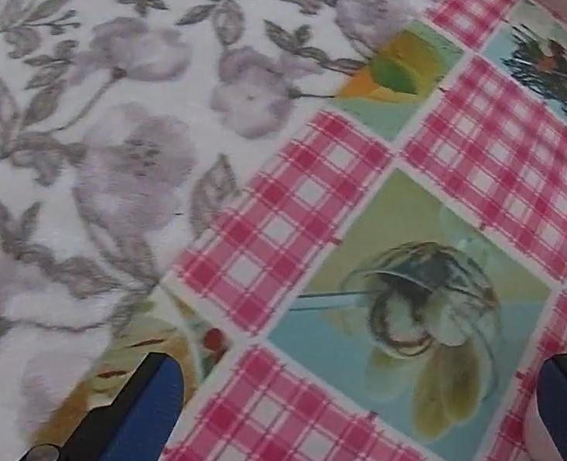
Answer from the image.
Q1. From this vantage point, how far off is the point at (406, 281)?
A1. 22.6 cm.

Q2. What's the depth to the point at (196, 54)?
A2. 26.4 cm.

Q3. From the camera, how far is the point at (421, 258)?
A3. 23.3 cm.

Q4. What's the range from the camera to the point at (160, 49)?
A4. 26.2 cm.

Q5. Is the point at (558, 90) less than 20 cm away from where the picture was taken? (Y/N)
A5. N.

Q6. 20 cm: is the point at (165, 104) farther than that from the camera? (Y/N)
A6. Y.

